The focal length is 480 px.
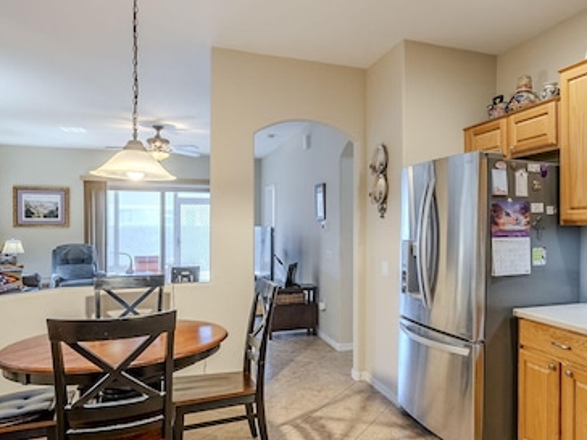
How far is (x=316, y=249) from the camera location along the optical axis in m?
6.18

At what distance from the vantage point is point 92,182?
30.7ft

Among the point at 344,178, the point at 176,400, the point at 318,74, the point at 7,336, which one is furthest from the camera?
the point at 344,178

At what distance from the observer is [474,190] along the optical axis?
8.27 feet

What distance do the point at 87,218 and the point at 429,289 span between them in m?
7.85

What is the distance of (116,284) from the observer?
344cm

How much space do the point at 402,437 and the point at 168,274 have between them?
765 cm

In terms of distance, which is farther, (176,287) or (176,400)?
(176,287)

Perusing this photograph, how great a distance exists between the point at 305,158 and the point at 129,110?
7.31 ft

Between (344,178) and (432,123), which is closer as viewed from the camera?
(432,123)

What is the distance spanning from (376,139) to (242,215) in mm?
1265

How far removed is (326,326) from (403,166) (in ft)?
9.31

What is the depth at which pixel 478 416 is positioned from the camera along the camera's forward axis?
251 cm

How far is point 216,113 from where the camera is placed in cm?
387

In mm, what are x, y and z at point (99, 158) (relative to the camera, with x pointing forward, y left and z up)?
(9347, 3396, 1096)

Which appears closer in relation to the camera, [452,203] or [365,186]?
[452,203]

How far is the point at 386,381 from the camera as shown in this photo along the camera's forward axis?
3.71m

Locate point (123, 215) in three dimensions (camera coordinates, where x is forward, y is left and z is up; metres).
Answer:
(9.82, 3.15, 0.08)

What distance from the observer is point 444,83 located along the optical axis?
3.53 m

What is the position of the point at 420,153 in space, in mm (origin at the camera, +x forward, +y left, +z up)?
(3454, -955, 495)

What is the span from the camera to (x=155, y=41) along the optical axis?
3918 mm

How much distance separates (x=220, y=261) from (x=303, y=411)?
1.31 m

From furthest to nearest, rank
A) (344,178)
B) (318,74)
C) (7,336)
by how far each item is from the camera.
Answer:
(344,178), (318,74), (7,336)
